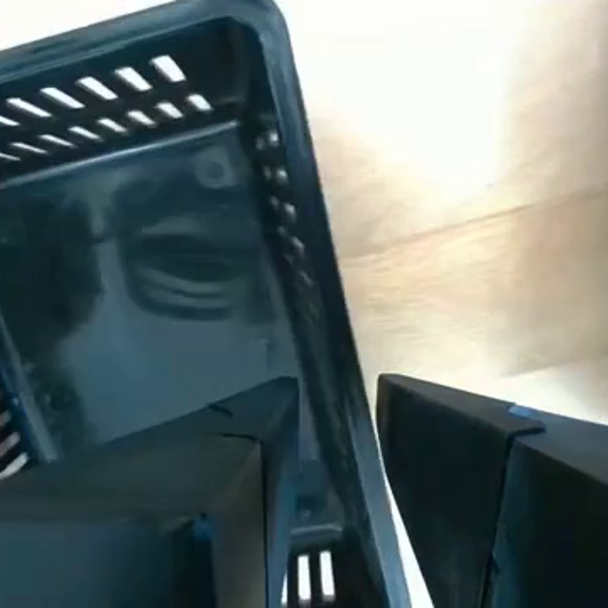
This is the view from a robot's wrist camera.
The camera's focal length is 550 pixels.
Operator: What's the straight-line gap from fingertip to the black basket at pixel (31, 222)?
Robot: about 0.099 m
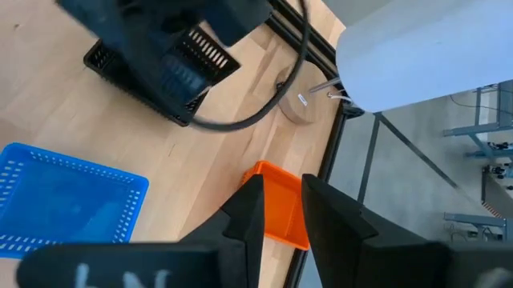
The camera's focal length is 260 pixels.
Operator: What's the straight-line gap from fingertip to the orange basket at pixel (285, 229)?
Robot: about 0.447 m
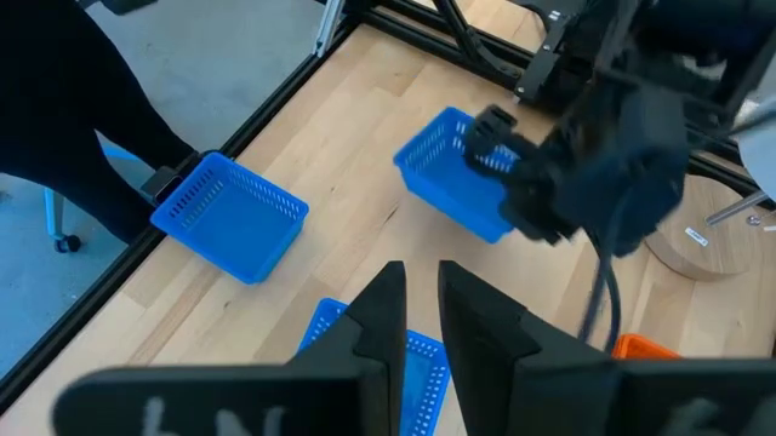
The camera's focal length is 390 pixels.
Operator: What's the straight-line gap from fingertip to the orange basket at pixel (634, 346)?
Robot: about 0.415 m
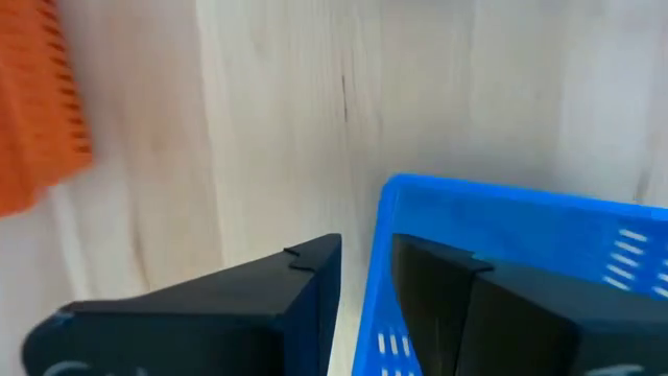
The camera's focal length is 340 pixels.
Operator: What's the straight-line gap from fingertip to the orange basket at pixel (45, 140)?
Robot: about 0.143 m
